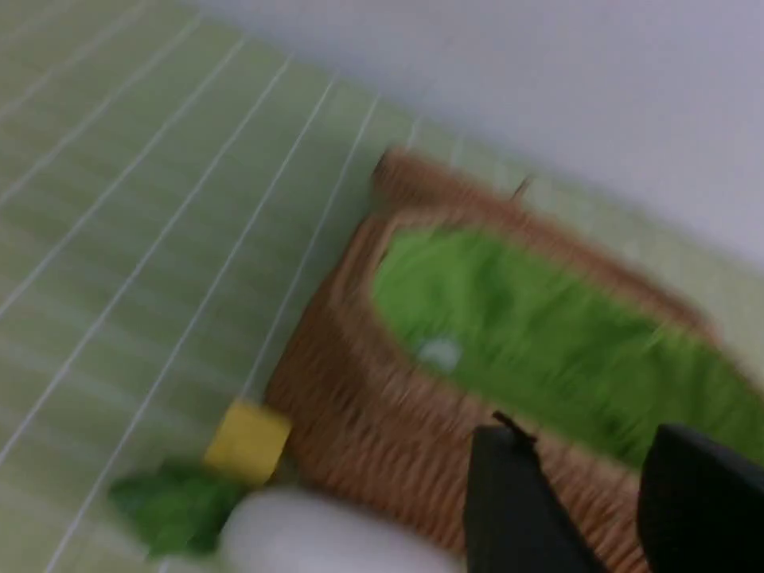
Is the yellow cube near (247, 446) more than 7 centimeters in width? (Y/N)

N

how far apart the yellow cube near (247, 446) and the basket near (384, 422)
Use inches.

approximately 2.9 inches

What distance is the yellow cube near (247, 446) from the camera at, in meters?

approximately 0.362 meters

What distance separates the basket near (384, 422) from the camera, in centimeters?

approximately 33.7 centimeters

